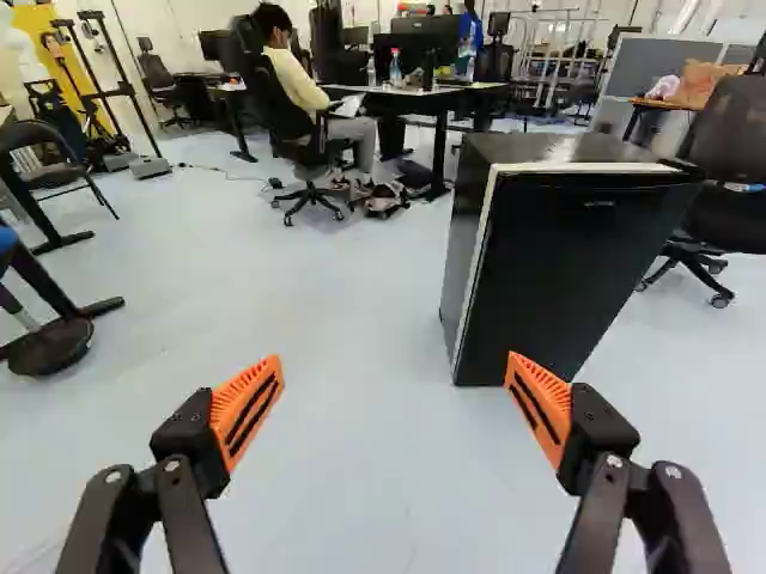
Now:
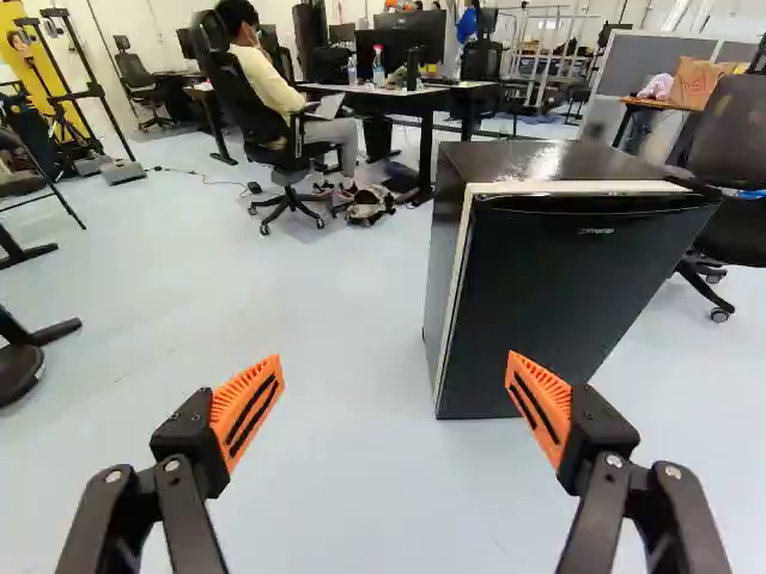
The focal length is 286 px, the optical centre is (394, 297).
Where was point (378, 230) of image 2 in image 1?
[394, 222]
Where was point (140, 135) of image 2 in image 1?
[161, 134]
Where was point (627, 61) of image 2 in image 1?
[635, 63]
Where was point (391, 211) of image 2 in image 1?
[406, 205]
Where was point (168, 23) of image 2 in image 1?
[188, 25]
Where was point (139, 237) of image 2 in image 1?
[170, 227]
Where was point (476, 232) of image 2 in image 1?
[498, 206]
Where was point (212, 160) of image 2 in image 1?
[232, 158]
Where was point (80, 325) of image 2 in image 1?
[123, 303]
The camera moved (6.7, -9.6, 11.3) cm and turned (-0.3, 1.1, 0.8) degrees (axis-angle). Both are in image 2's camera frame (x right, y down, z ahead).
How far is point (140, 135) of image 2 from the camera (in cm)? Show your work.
Same point in image 1: (161, 134)
Lens distortion: small
Corrected for the turn = (161, 134) rotated by (0.3, -1.1, -0.8) degrees = (149, 133)
Parallax in x = 149 − 140 = 9 px, too small to triangulate
Depth ≈ 467.2 cm
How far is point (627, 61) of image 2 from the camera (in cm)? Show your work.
Same point in image 1: (635, 63)
Lens distortion: too large to triangulate
Depth ≈ 279.4 cm
